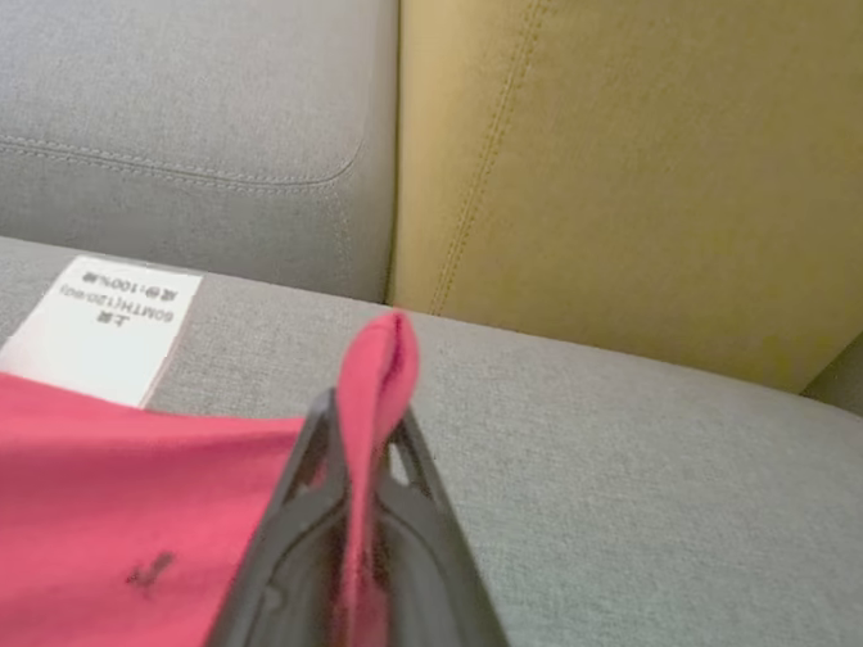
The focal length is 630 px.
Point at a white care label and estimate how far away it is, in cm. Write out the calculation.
Position in the image: (91, 342)
Endpoints: (36, 306), (174, 343)
Size in pixels = √((174 − 36)² + (343 − 306)²) = 143 px
Physical size ≈ 5.6 cm
Distance from the camera = focal length × physical size ÷ size in pixels = 630 × 5.6 ÷ 143 = 24.7 cm
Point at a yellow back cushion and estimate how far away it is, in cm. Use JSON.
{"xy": [754, 53], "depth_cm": 27.7}
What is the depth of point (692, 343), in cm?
40.0
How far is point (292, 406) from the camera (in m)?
0.224
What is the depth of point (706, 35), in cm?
27.5
